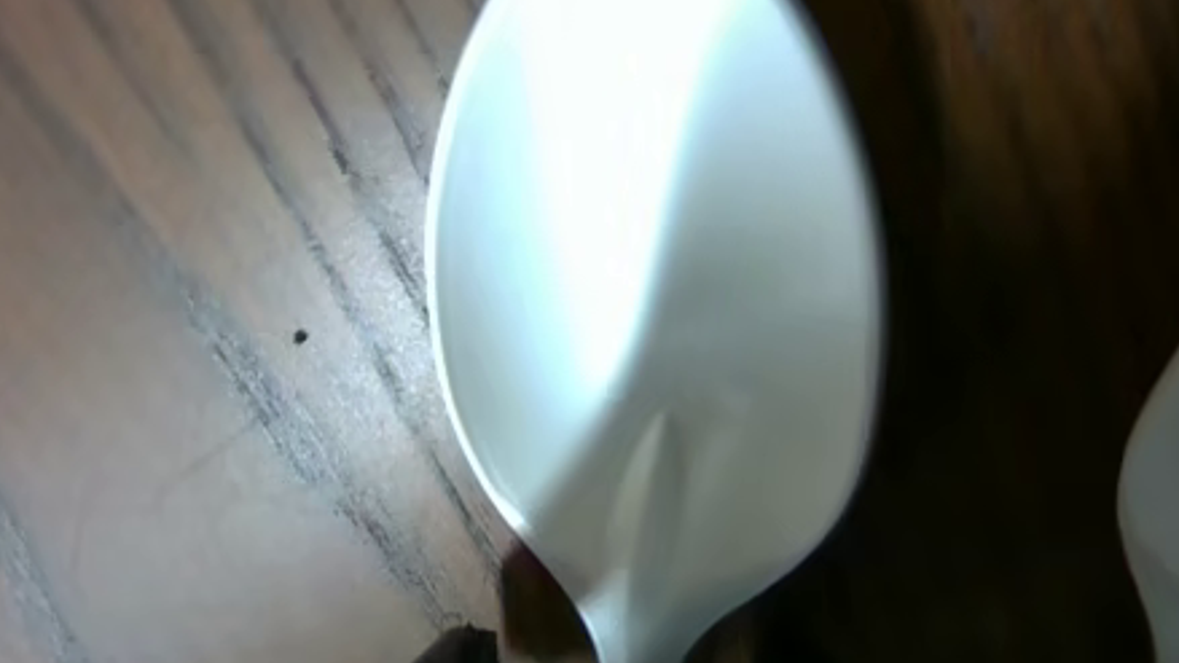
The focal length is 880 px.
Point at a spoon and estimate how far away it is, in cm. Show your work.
Position in the image: (656, 253)
Endpoints: (439, 369), (876, 369)
Size in the image = 876 − 439 = 437 px
Real size ≈ 4.0 cm
Distance = focal length × real size ÷ size in the image = 880 × 4.0 ÷ 437 = 8.1 cm
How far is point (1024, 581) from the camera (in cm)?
8.5
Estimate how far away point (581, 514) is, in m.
0.085
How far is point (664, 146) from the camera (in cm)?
7.0
